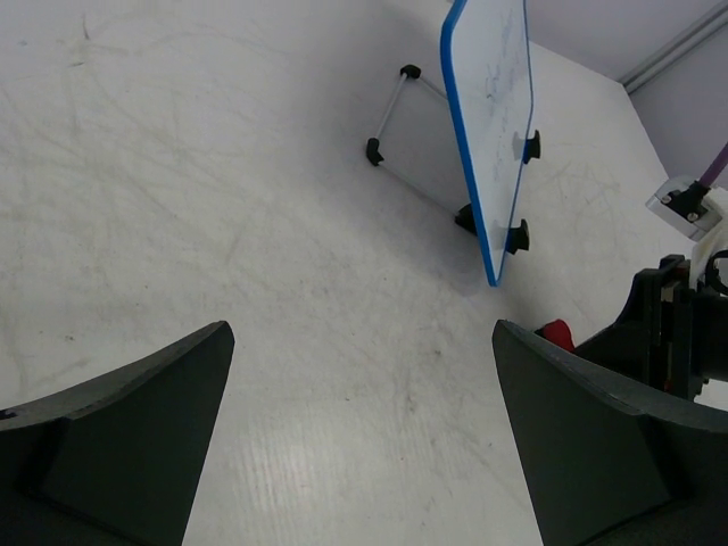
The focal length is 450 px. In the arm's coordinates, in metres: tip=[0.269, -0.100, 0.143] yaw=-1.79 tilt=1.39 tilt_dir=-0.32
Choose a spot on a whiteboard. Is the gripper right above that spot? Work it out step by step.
Whiteboard: pixel (484, 42)
Going straight down, the gripper lands at: (251, 405)
Offset right in the picture: about 0.098 m
Offset up in the picture: about 0.233 m
Picture right, in the arm's axes = (cos(yaw), sin(yaw)) = (cos(-1.79), sin(-1.79)) = (-0.217, -0.976)
Picture up, in the arm's axes = (-sin(yaw), cos(yaw)) = (0.976, -0.217)
Move = offset right * picture right + offset up * picture up = 0.098 * (-0.217, -0.976) + 0.233 * (0.976, -0.217) = (0.206, -0.146) m
New position = tip + move = (0.269, -0.100) + (0.206, -0.146) = (0.475, -0.246) m
Distance to move = sqrt(0.206^2 + (-0.146)^2) = 0.252 m
Lined up (within 0.02 m)? 0.252 >= 0.02, so no
